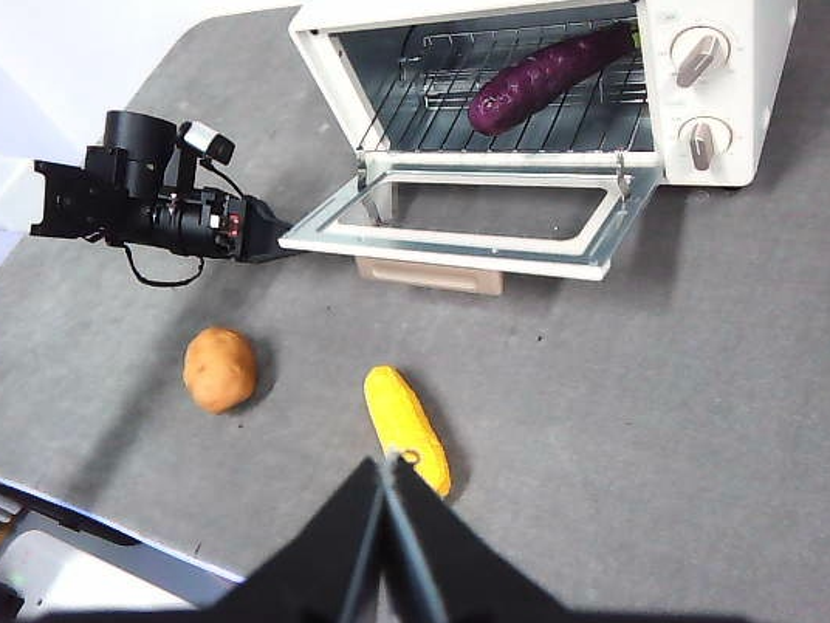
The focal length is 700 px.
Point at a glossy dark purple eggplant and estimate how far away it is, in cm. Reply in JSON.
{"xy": [548, 75], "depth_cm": 57.0}
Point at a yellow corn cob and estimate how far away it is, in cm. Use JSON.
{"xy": [406, 425], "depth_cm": 52.7}
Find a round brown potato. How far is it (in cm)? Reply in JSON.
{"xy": [217, 369], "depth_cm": 61.6}
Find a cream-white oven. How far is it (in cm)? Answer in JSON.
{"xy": [739, 16], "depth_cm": 43.3}
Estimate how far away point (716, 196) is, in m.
0.580
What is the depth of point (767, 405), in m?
0.472
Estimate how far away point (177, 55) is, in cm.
112.1
